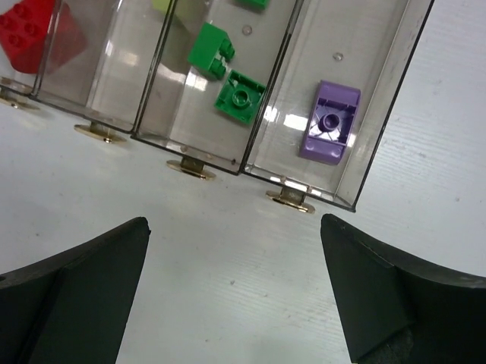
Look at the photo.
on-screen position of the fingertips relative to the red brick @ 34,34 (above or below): below
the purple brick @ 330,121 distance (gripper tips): 0.13 meters
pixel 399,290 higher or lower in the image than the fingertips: lower
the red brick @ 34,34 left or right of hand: left
